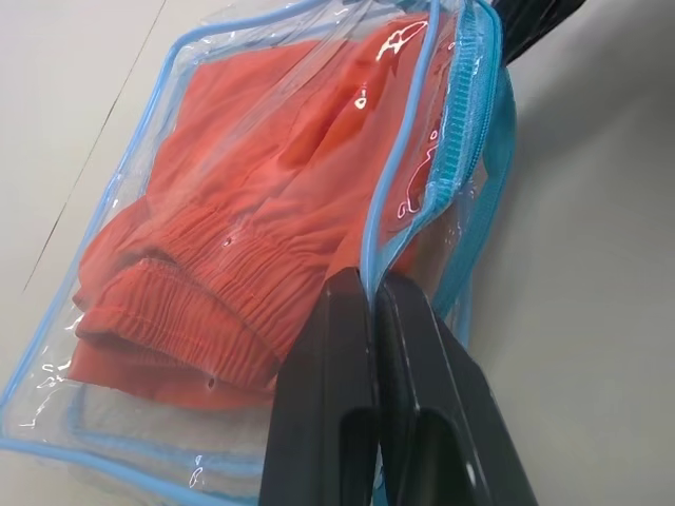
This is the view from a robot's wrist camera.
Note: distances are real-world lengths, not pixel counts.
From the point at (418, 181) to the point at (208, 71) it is 15 centimeters.
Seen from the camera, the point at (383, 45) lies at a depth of 14 centimeters.
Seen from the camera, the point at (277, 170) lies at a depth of 14 centimeters.
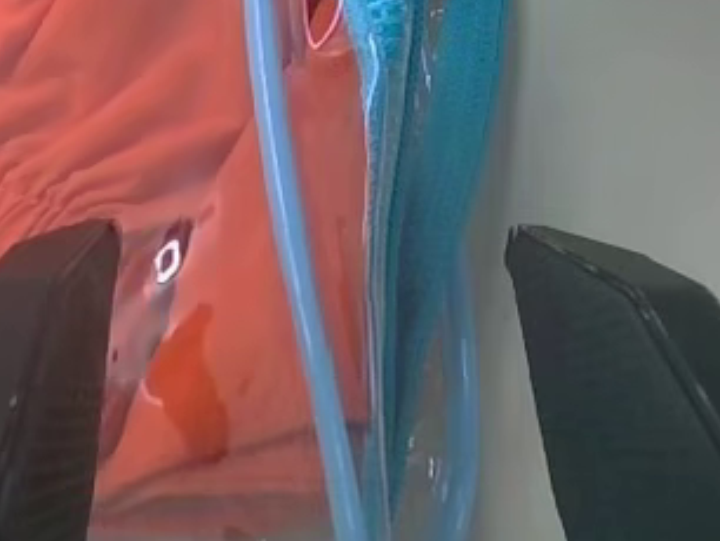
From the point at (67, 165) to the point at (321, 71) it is 4 centimeters.
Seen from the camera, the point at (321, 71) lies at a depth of 12 centimeters.
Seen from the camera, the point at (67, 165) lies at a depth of 13 centimeters.
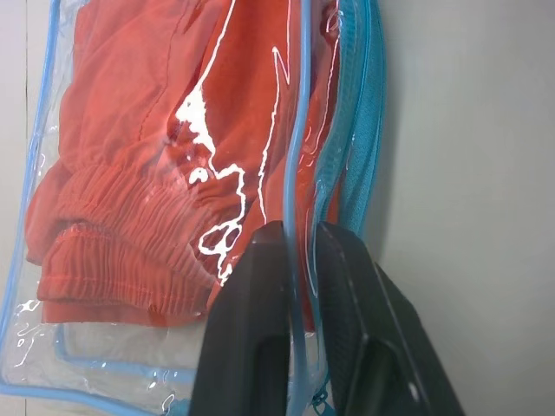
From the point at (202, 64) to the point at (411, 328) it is 12 centimeters.
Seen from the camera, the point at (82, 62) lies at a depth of 17 centimeters.
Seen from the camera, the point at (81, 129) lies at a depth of 16 centimeters.
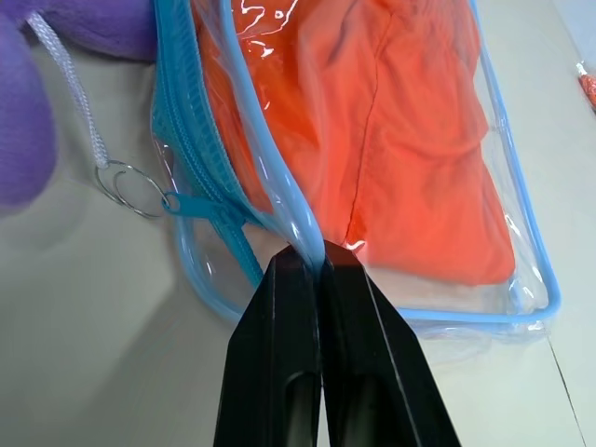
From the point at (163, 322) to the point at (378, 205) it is 9 centimeters.
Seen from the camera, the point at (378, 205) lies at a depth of 15 centimeters.
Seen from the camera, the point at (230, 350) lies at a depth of 6 centimeters.
